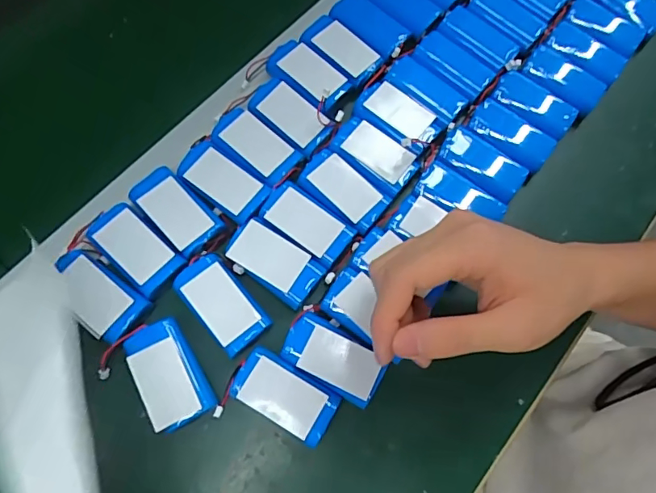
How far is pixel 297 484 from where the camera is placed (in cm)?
32.0

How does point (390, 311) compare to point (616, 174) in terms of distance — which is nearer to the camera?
point (390, 311)

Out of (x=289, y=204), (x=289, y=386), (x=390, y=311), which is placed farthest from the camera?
(x=289, y=204)

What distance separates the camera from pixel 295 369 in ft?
1.057

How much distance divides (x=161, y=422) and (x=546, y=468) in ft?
0.898

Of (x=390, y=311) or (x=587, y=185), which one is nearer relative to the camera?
(x=390, y=311)

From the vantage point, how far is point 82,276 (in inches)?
12.98

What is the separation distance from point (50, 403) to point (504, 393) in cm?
29.5

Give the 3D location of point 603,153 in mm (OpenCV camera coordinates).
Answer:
(223, -75, 397)

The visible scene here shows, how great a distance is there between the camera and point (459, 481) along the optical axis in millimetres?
322

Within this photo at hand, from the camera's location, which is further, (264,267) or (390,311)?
(264,267)

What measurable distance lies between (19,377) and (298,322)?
179 mm

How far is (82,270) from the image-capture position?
0.330 metres

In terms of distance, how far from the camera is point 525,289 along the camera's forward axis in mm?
254

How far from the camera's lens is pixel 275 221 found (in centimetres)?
35.1

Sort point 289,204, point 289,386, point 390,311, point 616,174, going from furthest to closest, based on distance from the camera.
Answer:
1. point 616,174
2. point 289,204
3. point 289,386
4. point 390,311

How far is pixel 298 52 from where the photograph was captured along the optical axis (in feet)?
1.295

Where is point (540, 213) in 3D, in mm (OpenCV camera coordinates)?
(164, -25, 380)

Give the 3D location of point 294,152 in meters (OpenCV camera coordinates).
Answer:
(-0.025, -0.070, 0.369)

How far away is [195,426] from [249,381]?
4.7cm

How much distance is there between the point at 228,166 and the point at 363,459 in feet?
0.732

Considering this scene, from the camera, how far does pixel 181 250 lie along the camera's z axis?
34.4cm

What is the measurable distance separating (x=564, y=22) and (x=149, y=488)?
47.2 centimetres
